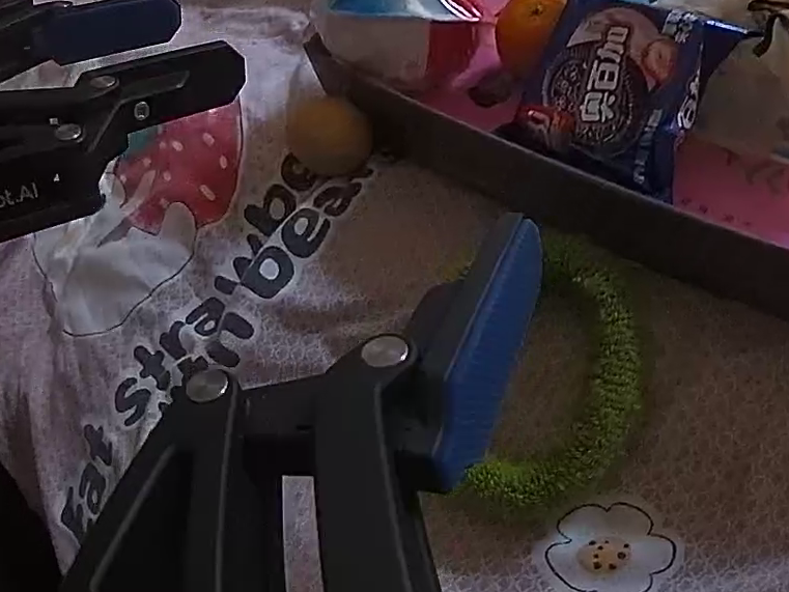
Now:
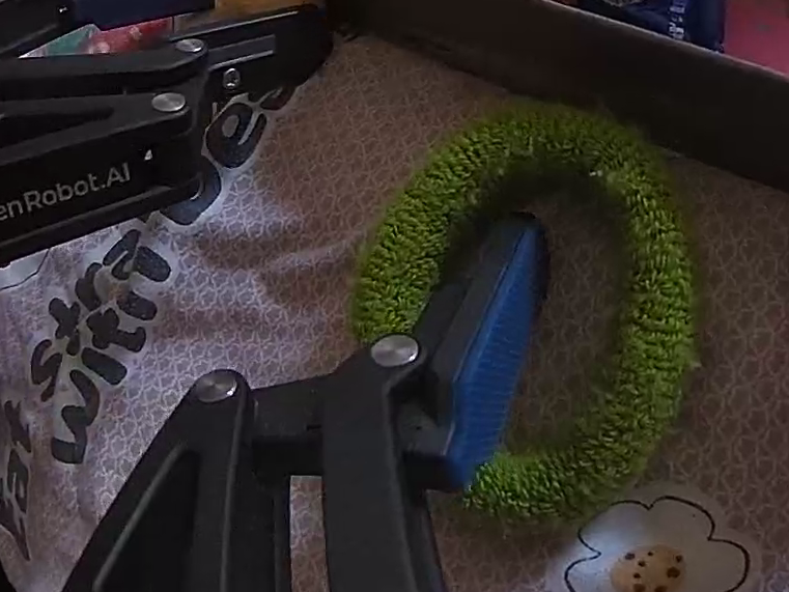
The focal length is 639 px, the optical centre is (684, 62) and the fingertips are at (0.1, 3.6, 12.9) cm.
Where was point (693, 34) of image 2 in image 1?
[650, 182]
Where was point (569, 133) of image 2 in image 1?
[559, 250]
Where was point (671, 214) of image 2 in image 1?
[626, 308]
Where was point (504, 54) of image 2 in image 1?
[511, 187]
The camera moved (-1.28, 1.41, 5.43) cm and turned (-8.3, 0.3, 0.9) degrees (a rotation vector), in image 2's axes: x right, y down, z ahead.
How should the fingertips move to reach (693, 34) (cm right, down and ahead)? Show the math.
Same point in image 1: (650, 182)
Lens distortion: small
With the camera's turn undone = (650, 182) rotated by (8.3, -0.3, -0.9) degrees = (648, 89)
Shift in y = 89 - 34 = 55 px
Pixels from centre = 89 - 62 = 27 px
Depth = (focal length * move down - pixels from centre * move ahead) / shift = (639 * 1.41 - 27 * 5.43) / 55 = (900.99 - 146.61) / 55 = 754.38 / 55 = 13.7 cm
Right of the camera = (x - centre x) * depth / focal length = (693 - 684) * 13.7 / 639 = 0.2 cm
Down from the camera = (y - centre y) * depth / focal length = (34 - 62) * 13.7 / 639 = -0.6 cm
From the fingertips = (right, down, depth) - fingertips = (0.2, -0.6, 13.7) - (0.1, 3.6, 12.9) = (0.1, -4.2, 0.8) cm
Would the fingertips close on that exact spot? no
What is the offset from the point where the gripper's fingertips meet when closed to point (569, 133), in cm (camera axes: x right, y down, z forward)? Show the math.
Same point in image 1: (559, 250)
Lens distortion: too large to triangulate
Depth by eye ≈ 11.7 cm
Right of the camera = (x - centre x) * depth / focal length = (569 - 684) * 11.7 / 639 = -2.1 cm
Down from the camera = (y - centre y) * depth / focal length = (133 - 62) * 11.7 / 639 = 1.3 cm
From the fingertips = (right, down, depth) - fingertips = (-2.1, 1.3, 11.7) - (0.1, 3.6, 12.9) = (-2.2, -2.3, -1.2) cm
Would the fingertips close on that exact spot? no
